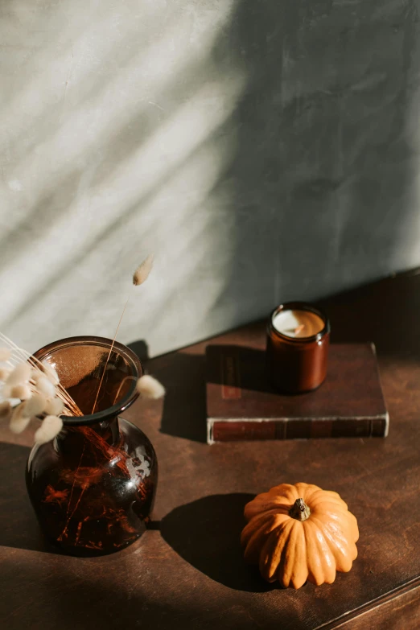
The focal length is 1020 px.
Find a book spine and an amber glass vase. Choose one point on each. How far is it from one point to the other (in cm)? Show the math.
Book spine: pixel (296, 429), depth ~ 122.1 cm
Amber glass vase: pixel (94, 454), depth ~ 104.5 cm
Gap in the image plane ~ 22.1 cm
Depth gap = 122.1 - 104.5 = 17.6 cm
Total distance = sqrt(gap in the image plane**2 + depth gap**2) = sqrt(22.1**2 + 17.6**2) = 28.3 cm
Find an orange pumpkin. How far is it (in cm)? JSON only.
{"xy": [299, 534], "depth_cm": 105.6}
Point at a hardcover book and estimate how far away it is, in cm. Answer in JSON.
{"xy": [293, 413], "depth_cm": 121.6}
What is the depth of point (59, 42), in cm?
106.8
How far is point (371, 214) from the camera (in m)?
1.42
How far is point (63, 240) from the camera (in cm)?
119.7
